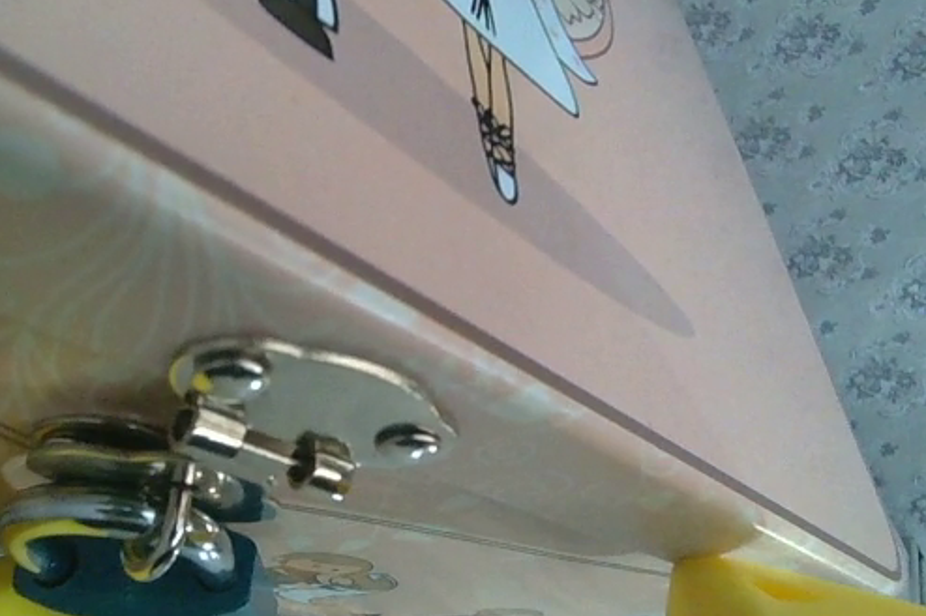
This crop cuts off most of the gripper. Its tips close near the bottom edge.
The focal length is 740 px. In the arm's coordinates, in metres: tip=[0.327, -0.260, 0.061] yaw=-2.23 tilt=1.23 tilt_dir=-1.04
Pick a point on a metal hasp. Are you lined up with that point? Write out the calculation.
Metal hasp: at (321, 409)
Spot straight below the gripper: (375, 592)
Gap right in the image ~ -0.034 m
Gap up in the image ~ 0.003 m
Image right, in the arm's axes = (cos(yaw), sin(yaw)) = (cos(-2.23), sin(-2.23)) = (-0.612, -0.790)
Image up, in the arm's axes = (-sin(yaw), cos(yaw)) = (0.790, -0.612)
Move = gap right * image right + gap up * image up = -0.034 * (-0.612, -0.790) + 0.003 * (0.790, -0.612) = (0.023, 0.025) m
New position = tip + move = (0.327, -0.260) + (0.023, 0.025) = (0.350, -0.235) m
Distance to move = sqrt(0.023**2 + 0.025**2) = 0.034 m
Lined up (within 0.02 m)? 0.034 >= 0.02, so no
